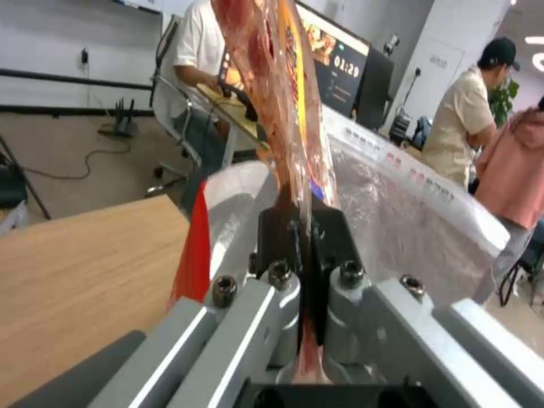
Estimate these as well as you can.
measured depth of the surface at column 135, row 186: 2.1 m.
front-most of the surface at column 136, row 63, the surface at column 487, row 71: The surface at column 487, row 71.
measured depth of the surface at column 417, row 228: 0.3 m.
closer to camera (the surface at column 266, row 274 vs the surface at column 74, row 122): The surface at column 266, row 274.
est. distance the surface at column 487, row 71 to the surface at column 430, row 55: 2.6 m.
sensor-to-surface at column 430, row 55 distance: 4.4 m.
